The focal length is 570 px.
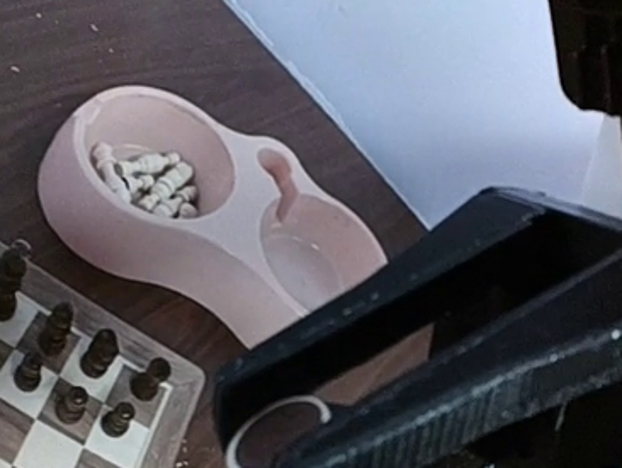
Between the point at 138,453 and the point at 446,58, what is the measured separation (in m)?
0.54

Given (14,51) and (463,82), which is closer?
(14,51)

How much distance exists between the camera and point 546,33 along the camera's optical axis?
1.884 feet

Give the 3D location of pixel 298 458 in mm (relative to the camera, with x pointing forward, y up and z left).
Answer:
(69, -28, 2)

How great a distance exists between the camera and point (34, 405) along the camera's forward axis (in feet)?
0.92

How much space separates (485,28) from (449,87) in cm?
8.5

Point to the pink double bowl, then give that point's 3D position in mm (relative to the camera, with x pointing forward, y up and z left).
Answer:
[250, 239], at (412, -3, 43)

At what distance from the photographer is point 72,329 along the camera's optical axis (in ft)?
1.06

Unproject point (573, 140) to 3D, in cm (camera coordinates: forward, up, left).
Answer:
(59.9, 11.3, -29.3)

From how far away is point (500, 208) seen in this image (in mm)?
122

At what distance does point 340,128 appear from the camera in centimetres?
68.0

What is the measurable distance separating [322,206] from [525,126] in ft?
0.94

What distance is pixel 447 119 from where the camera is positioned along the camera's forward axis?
0.67 meters

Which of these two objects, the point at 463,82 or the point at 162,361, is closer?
the point at 162,361

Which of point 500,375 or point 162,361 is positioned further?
point 162,361

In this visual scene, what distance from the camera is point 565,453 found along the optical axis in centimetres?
9.5

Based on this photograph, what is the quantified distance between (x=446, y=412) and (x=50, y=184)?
1.223ft

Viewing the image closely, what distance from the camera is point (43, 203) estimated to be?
38.3 cm
